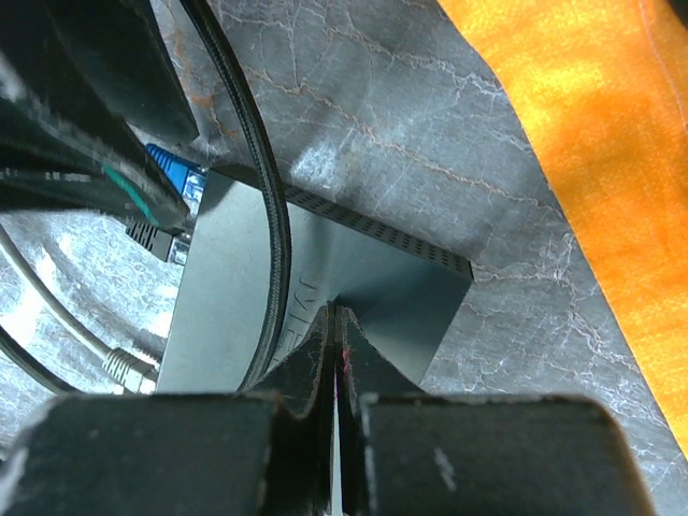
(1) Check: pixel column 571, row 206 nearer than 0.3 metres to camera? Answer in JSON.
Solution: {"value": true}
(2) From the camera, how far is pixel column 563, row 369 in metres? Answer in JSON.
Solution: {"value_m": 0.17}
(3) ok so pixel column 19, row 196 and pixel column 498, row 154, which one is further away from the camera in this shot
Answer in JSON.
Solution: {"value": "pixel column 498, row 154"}
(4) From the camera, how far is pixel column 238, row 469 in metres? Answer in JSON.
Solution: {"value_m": 0.03}
